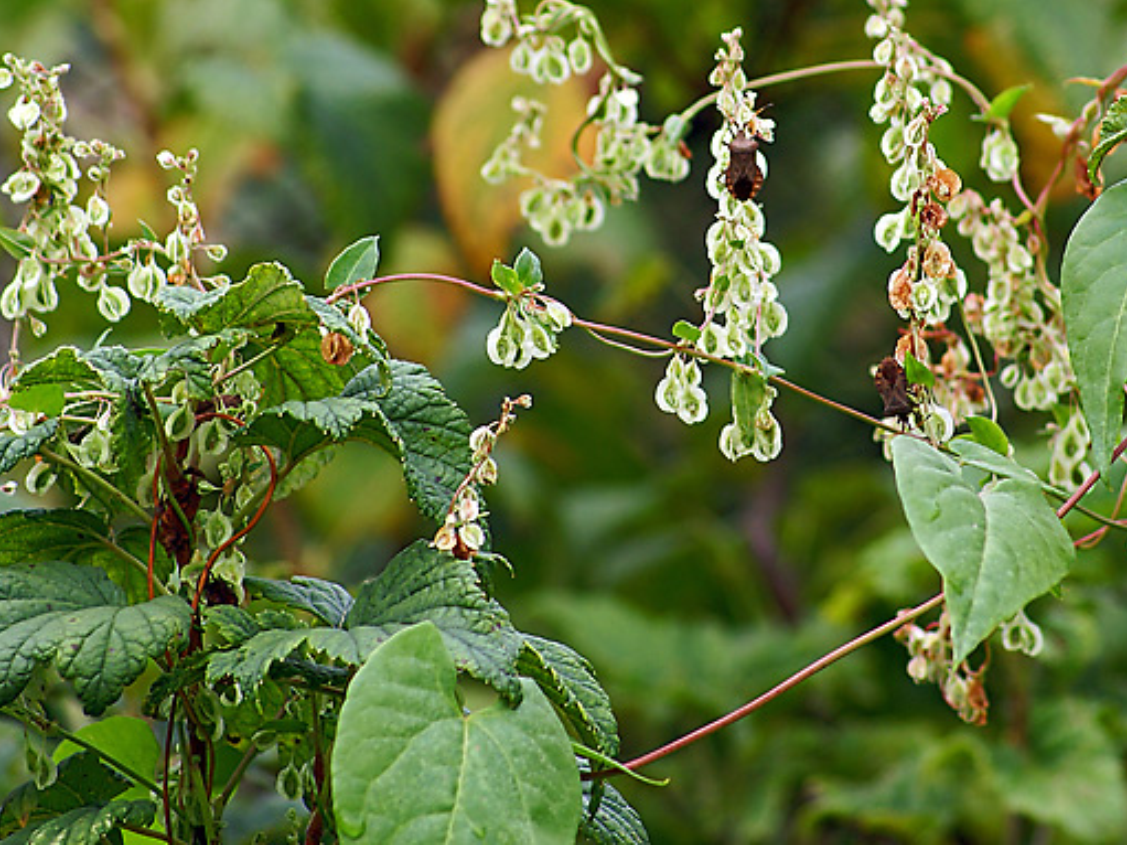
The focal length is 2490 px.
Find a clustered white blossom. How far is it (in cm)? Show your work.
Pixel: (733, 276)
Edge pixels: (733, 457), (737, 29)
Size in the image = sqrt((737 - 733)**2 + (457 - 29)**2) = 428 px
Real size ~ 8.6 cm
Depth = focal length * real size / size in the image = 2490 * 8.6 / 428 = 50.0 cm
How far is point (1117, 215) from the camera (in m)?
0.49
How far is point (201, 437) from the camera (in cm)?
49.5
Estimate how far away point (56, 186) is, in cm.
50.5
